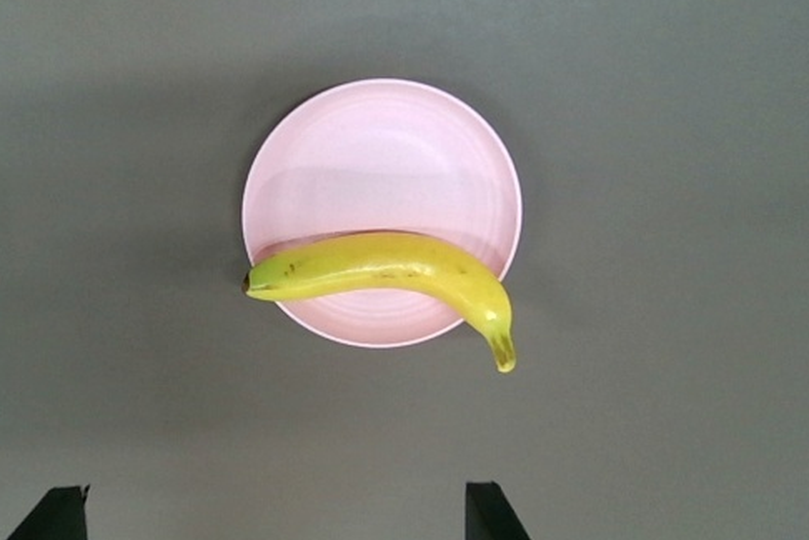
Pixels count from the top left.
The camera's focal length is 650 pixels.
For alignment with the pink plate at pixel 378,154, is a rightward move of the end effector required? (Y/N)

Y.

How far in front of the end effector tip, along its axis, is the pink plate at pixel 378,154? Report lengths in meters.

0.313

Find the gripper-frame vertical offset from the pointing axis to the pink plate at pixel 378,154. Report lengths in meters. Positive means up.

0.101

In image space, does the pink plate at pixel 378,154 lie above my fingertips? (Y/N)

Y.

